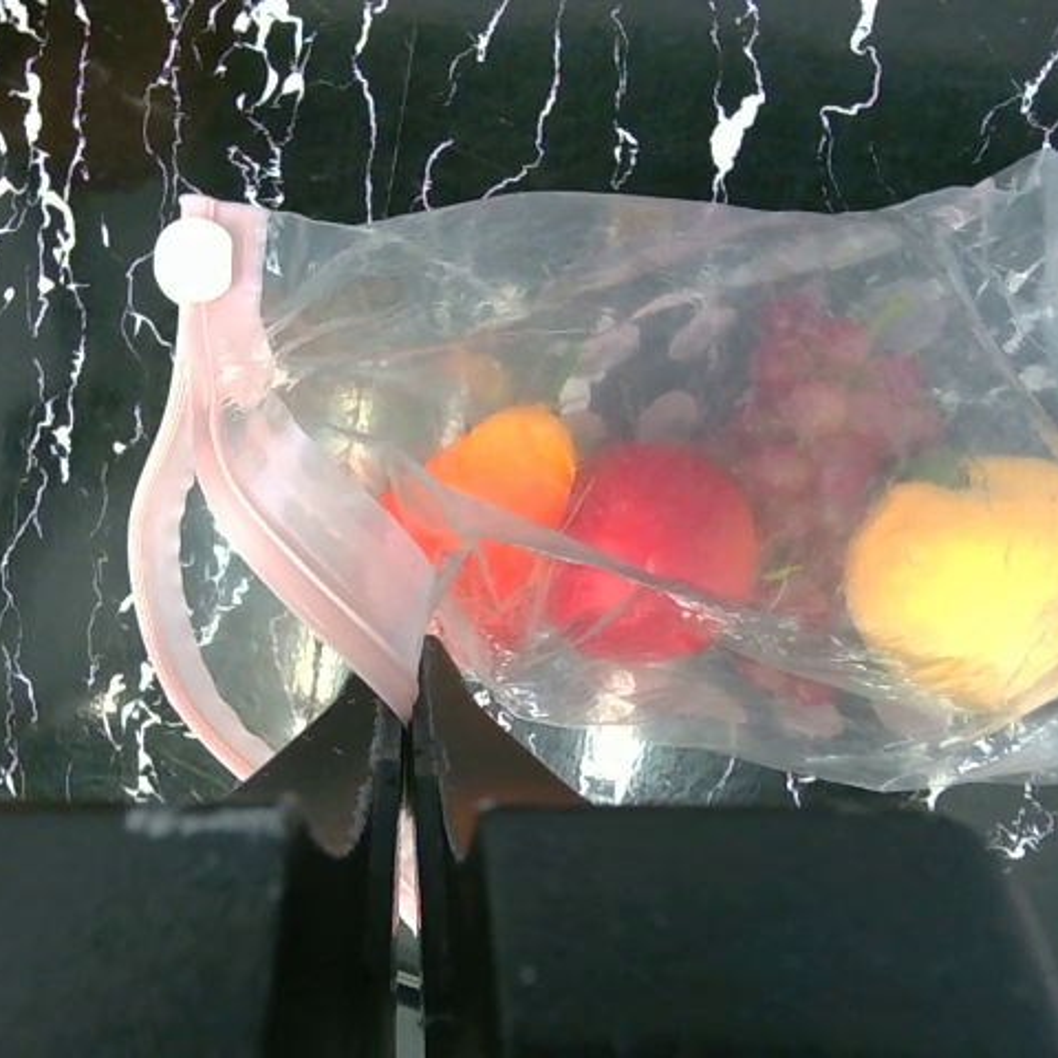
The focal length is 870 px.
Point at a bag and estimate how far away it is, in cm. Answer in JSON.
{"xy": [724, 479], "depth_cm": 34.2}
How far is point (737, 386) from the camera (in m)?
0.340
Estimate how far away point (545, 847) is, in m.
0.033
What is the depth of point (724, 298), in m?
0.332
